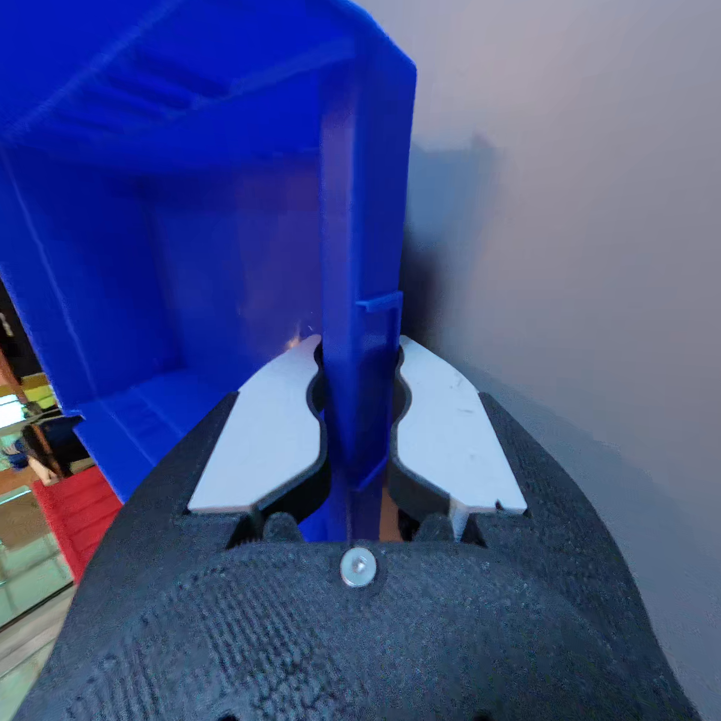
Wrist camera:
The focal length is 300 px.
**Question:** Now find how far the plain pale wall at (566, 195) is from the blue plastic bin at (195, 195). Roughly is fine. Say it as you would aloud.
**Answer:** Twenty-two centimetres

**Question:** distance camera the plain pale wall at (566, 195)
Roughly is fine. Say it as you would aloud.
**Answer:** Nine centimetres

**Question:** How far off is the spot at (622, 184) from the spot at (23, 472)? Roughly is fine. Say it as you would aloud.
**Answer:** Four hundred seventy-seven centimetres

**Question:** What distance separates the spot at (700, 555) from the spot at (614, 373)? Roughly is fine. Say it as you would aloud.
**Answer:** Seven centimetres

